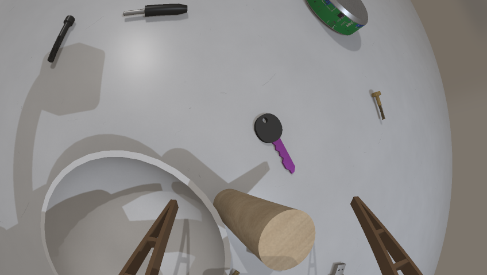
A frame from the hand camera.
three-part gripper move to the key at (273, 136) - 9 millimetres to the right, then 4 millimetres up, then 62 millimetres forward
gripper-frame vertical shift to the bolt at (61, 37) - 95 millimetres up
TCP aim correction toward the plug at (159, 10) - 76 millimetres to the left, then 100 millimetres up
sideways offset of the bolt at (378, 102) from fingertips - 146 millimetres to the right
